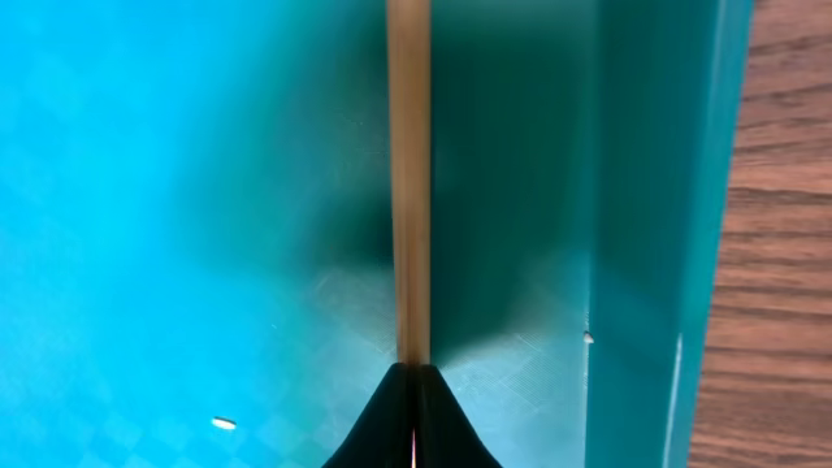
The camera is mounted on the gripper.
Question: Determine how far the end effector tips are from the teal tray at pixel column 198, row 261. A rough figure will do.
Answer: ~0.06 m

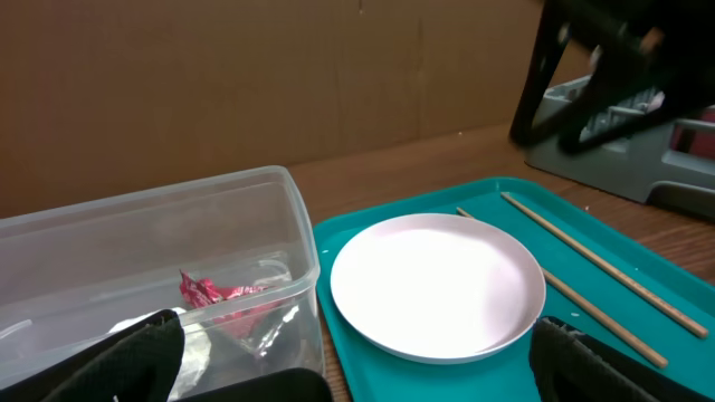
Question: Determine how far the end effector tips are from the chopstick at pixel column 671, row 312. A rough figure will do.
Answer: ~0.32 m

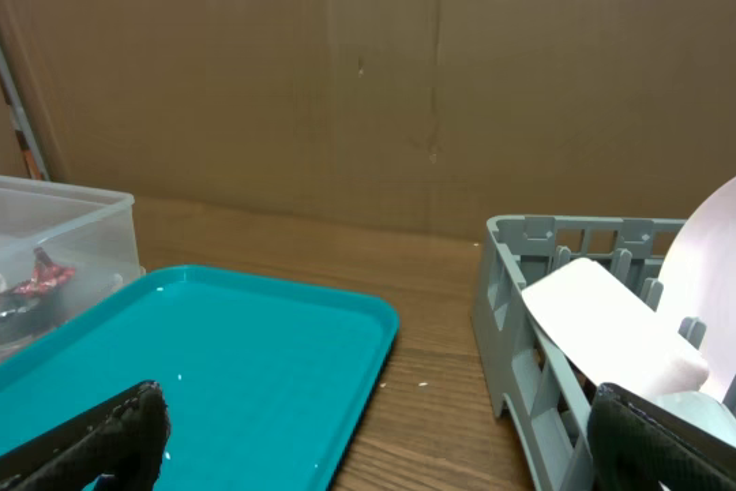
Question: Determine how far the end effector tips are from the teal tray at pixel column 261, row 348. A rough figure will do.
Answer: ~0.34 m

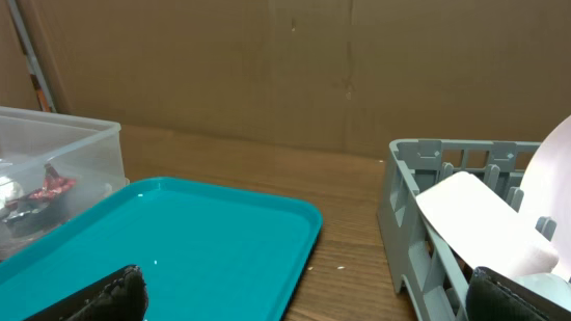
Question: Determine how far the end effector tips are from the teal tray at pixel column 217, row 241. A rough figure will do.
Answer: ~0.34 m

